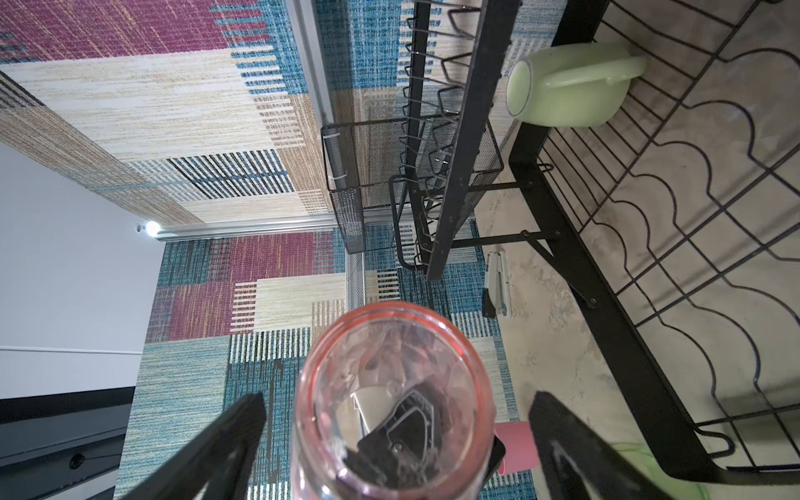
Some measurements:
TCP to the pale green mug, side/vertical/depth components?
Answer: Right: 18.0 cm; up: 9.3 cm; forward: 28.4 cm
